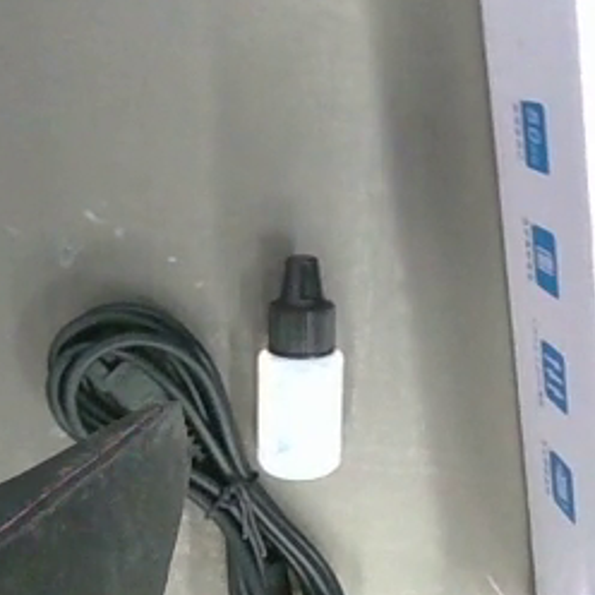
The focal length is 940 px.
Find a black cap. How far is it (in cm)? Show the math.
Pixel: (303, 317)
Edge pixels: (302, 255), (302, 358)
Apparent size = 358 - 255 = 103 px
Real size ≈ 2.5 cm
Depth = focal length × real size / apparent size = 940 × 2.5 / 103 = 22.8 cm
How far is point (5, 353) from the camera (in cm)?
21.9
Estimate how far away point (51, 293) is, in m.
0.218
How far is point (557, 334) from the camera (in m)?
0.219
